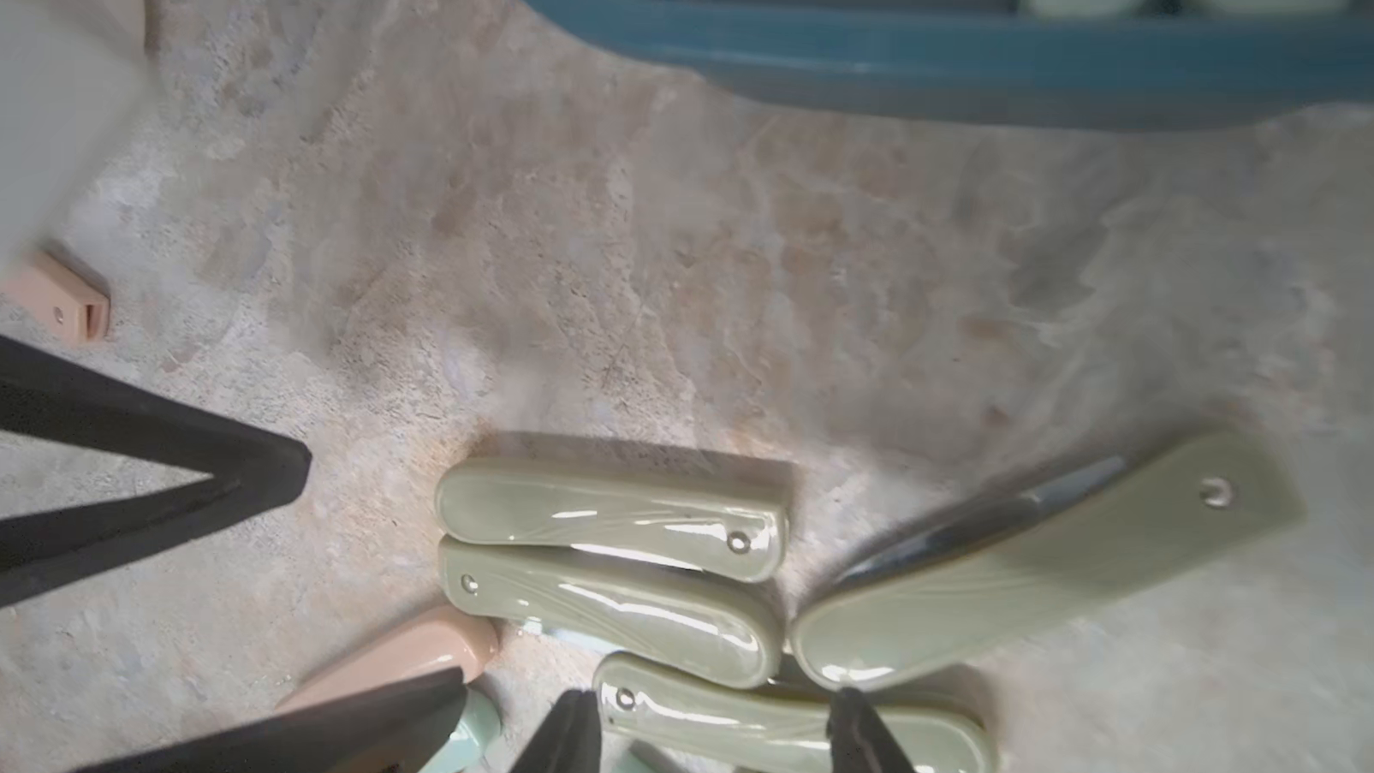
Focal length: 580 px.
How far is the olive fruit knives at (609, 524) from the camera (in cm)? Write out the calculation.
Physical span ≈ 2.2 cm
Edge pixels: (605, 553), (617, 473)
Apparent span = √((617 - 605)² + (553 - 473)²) = 81 px
Depth = focal length · physical span / apparent span = 580 · 2.2 / 81 = 15.8 cm
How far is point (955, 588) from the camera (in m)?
0.130
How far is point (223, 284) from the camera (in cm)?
19.6
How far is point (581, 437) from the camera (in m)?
0.161
